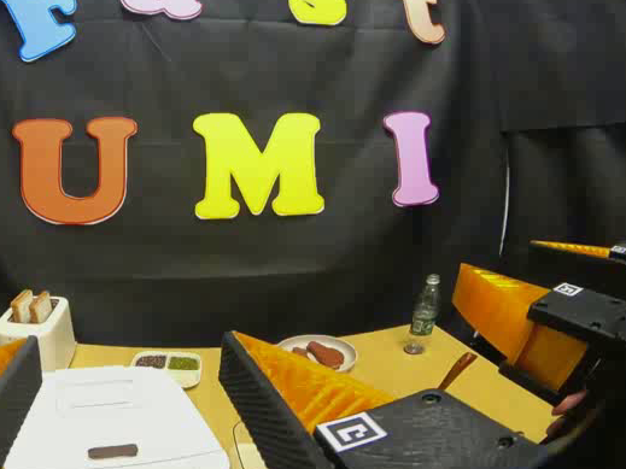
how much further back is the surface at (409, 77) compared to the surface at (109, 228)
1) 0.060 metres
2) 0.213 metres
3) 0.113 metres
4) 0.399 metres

2

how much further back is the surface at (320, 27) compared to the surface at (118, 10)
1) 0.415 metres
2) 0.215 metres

2

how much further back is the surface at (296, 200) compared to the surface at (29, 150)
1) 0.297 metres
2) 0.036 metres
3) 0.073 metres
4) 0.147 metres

1

